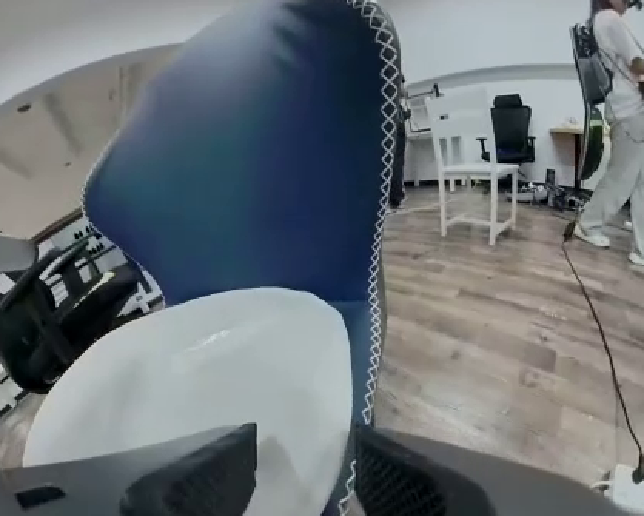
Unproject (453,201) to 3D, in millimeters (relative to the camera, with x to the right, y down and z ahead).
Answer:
(1309, -609, 2212)

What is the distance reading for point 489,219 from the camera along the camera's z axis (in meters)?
1.550

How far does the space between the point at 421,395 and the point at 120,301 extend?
936 mm

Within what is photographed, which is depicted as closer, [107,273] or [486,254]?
[107,273]

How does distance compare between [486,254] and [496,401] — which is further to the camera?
[486,254]

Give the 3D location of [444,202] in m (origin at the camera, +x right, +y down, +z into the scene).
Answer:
(0.755, -0.365, 1.386)

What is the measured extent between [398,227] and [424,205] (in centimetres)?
66.9

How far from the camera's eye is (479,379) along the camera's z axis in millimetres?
493

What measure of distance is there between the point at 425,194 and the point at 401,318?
2.311m

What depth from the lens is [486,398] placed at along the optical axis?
0.438 meters

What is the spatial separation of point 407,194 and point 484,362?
8.600 feet

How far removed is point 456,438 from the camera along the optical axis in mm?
375

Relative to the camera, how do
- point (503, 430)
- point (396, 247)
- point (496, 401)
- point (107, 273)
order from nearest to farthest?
1. point (503, 430)
2. point (496, 401)
3. point (107, 273)
4. point (396, 247)

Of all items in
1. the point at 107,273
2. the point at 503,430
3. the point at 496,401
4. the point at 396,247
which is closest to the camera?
the point at 503,430

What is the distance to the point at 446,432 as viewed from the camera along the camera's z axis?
1.298 ft

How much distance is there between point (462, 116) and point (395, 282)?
36.50 inches

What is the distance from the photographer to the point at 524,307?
675mm

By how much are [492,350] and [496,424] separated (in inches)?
9.47

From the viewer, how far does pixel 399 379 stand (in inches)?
22.36

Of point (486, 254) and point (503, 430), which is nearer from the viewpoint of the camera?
point (503, 430)

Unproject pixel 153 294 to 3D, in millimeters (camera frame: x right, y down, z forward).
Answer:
(-1345, 243, 1583)

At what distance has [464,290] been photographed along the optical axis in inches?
33.78

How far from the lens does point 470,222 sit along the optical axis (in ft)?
4.598
